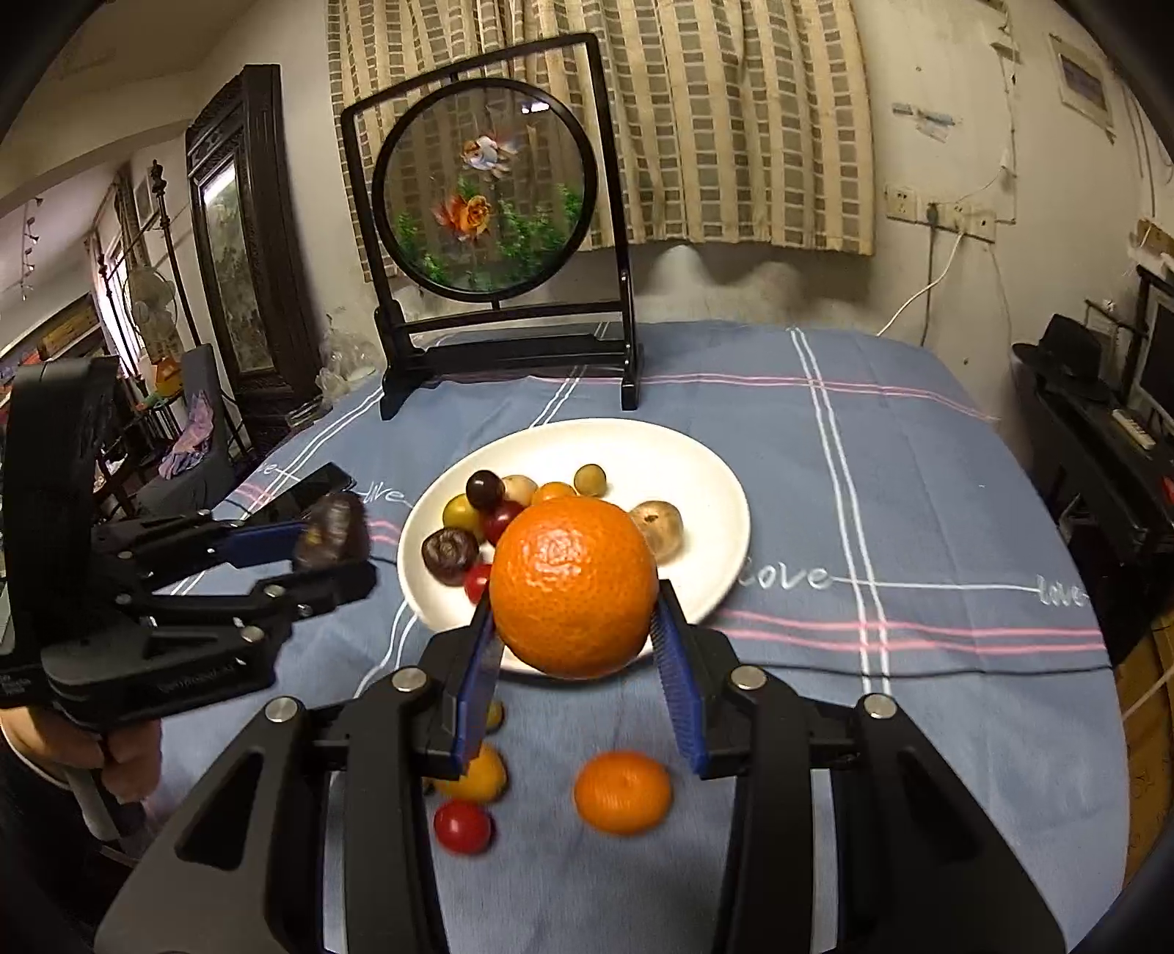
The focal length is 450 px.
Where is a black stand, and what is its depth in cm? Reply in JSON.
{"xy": [413, 365], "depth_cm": 61.9}
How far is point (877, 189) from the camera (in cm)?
73.7
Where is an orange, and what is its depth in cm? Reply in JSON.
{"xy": [572, 584], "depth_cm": 9.5}
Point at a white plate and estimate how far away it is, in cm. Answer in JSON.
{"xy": [650, 461], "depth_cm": 38.1}
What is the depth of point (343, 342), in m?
1.460
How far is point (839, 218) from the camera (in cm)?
74.3
